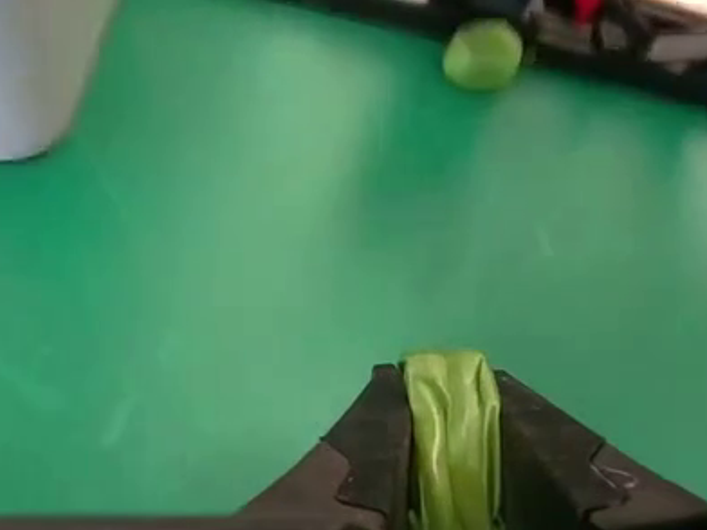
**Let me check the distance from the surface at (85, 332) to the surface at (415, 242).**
12.4cm

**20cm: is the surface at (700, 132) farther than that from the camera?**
yes

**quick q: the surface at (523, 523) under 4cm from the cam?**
no

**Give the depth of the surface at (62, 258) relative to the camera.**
19.9cm

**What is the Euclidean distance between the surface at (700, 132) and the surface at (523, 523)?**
32.3cm

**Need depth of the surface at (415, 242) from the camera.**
23.7cm

